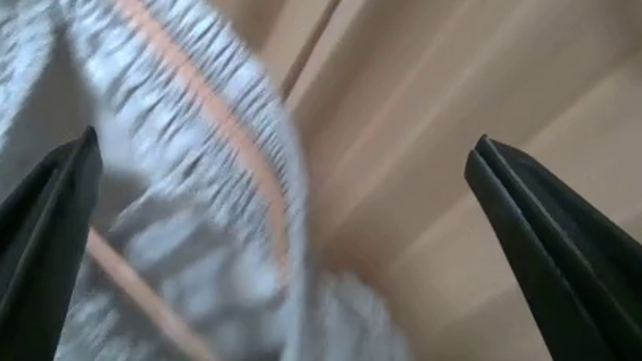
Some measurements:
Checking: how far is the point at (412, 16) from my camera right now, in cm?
Approximately 59.6 cm

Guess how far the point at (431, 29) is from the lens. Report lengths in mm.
Approximately 590 mm

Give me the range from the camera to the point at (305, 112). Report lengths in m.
Approximately 0.751 m

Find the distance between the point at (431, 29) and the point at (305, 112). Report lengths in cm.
Approximately 22.9 cm

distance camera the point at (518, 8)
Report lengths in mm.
Approximately 535 mm

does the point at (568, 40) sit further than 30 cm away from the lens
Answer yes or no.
Yes

